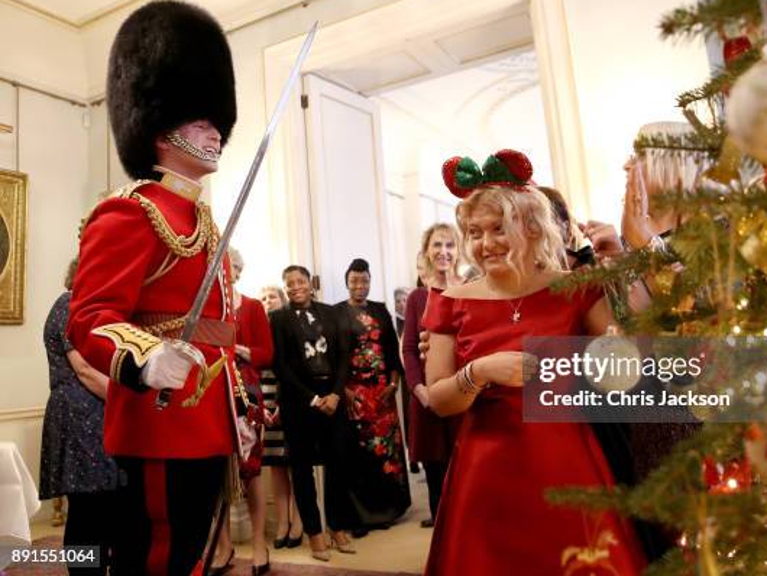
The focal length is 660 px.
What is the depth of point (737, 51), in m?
0.999
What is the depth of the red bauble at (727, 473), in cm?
89.1
